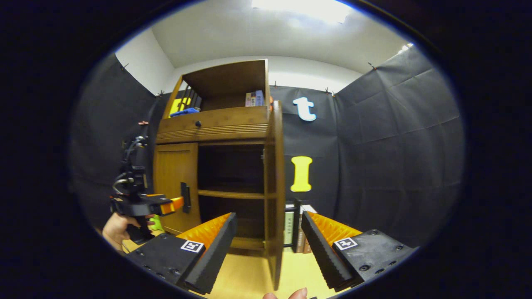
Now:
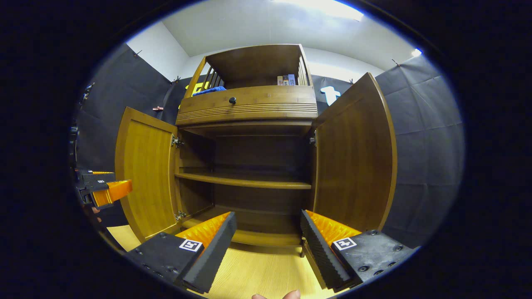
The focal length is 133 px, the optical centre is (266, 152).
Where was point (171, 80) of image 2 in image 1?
[155, 94]
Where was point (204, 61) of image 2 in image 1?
[181, 80]
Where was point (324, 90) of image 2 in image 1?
[297, 101]
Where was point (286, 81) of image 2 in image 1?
[254, 97]
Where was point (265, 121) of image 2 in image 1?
[224, 141]
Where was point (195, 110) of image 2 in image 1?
[170, 131]
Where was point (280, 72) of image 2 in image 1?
[250, 88]
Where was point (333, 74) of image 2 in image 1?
[308, 84]
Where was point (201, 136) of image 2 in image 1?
hidden
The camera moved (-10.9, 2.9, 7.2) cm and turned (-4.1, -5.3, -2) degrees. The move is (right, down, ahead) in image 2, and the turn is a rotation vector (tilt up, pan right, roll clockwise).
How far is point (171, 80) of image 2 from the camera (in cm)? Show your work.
Same point in image 1: (155, 94)
Lens distortion: too large to triangulate
Depth ≈ 97.4 cm
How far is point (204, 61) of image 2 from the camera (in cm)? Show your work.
Same point in image 1: (181, 80)
Lens distortion: too large to triangulate
Depth ≈ 55.6 cm
